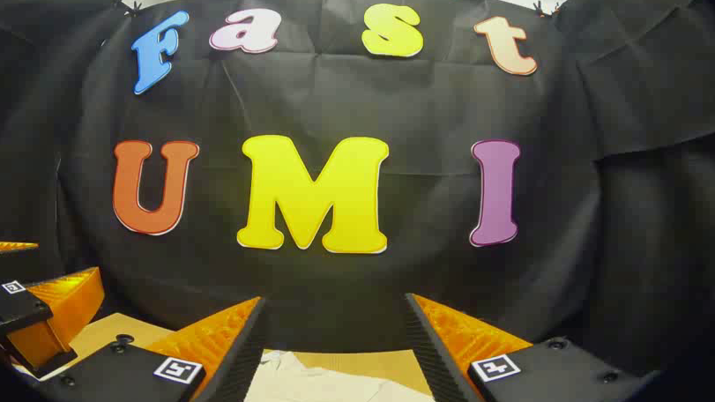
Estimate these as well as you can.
(1) Which is the more distant of the point at x=129, y=287 and the point at x=381, y=5?
Solution: point at x=381, y=5
(2) Would you say the point at x=316, y=227 lies more than 100 cm from where the camera is? Answer yes or no.
Solution: no
(3) Give the depth of the point at x=517, y=141 relative to the camera. (Unit: cm) No need to be exact. Number only.
Solution: 68
